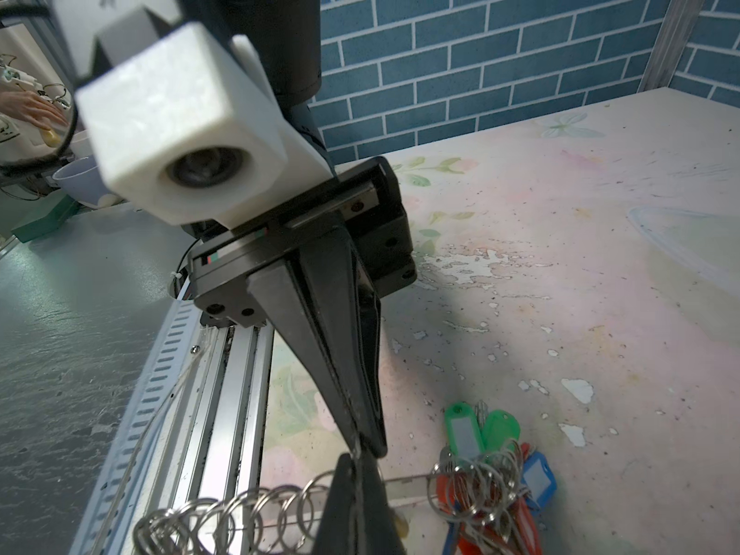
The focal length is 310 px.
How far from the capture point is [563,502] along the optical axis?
197mm

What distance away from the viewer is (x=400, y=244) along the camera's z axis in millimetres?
148

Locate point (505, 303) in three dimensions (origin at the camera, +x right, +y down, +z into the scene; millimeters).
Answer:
(131, 24, 314)

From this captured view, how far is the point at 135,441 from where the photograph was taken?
0.257 metres

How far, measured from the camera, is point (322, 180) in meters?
0.130

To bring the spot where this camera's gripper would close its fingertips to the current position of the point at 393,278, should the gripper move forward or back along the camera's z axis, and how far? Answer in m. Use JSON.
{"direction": "forward", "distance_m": 0.068}

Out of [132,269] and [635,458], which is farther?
[132,269]

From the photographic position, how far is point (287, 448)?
240mm

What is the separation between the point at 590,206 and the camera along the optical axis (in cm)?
40.2

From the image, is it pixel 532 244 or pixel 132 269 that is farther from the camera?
pixel 132 269

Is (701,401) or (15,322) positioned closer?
(701,401)

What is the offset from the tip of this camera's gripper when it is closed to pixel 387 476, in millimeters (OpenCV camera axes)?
(19, 77, 125)

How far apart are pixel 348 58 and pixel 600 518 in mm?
638

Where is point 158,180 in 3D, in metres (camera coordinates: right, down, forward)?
(-0.041, -0.018, 0.059)

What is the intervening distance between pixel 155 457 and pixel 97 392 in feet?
0.382

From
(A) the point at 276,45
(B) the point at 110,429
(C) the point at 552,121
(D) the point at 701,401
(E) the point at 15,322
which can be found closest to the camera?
(A) the point at 276,45

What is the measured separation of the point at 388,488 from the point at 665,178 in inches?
19.04

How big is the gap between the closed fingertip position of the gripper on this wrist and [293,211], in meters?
0.092

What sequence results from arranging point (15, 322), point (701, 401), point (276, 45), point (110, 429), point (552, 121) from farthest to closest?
point (552, 121)
point (15, 322)
point (110, 429)
point (701, 401)
point (276, 45)

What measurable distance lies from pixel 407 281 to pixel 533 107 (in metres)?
0.662

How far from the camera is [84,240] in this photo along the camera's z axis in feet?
1.755

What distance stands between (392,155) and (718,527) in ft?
1.828

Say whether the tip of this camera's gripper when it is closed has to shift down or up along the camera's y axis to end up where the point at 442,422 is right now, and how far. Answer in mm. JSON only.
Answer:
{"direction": "down", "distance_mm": 50}

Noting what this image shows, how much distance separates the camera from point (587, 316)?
29.1 centimetres

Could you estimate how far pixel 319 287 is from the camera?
0.373 feet

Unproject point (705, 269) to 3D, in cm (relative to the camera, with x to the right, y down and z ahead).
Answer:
(31.1, -0.7, 31.1)

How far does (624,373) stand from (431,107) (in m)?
0.539
